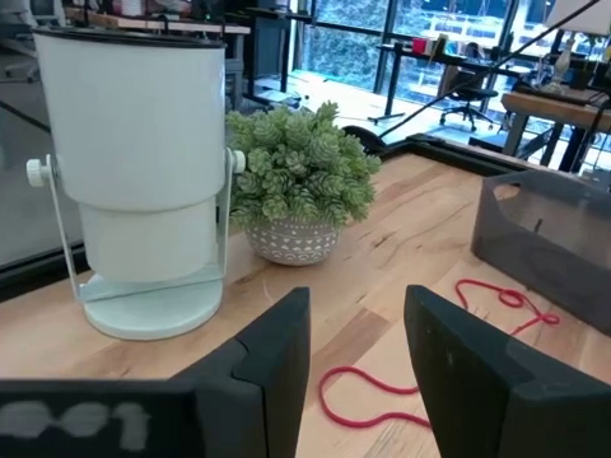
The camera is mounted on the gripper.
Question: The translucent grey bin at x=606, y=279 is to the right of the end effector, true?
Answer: Yes

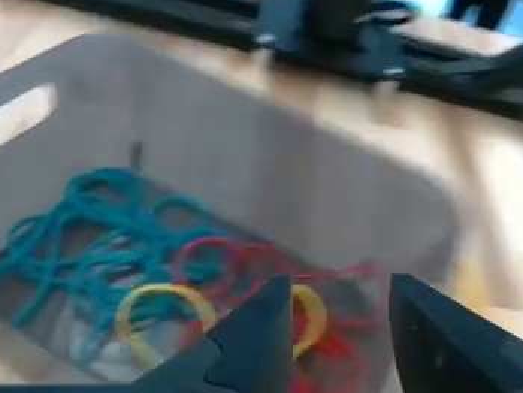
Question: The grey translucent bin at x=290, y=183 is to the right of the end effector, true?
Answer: No

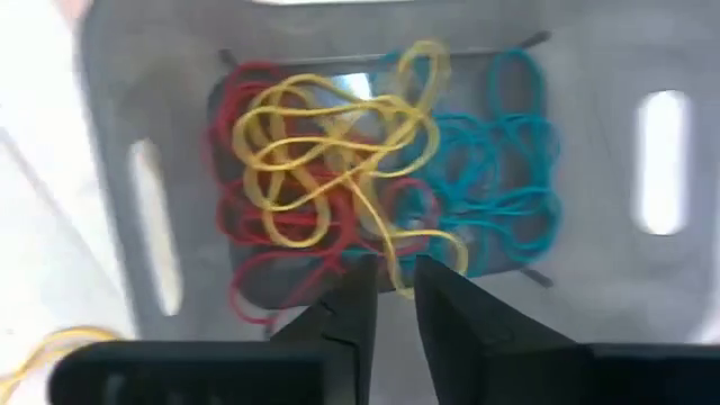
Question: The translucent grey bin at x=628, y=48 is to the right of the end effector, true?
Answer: Yes

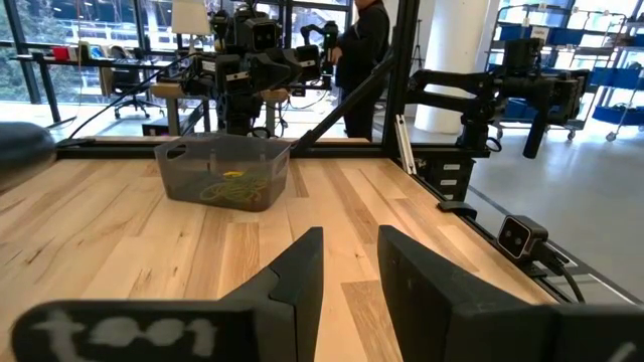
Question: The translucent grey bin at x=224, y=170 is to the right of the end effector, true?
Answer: No

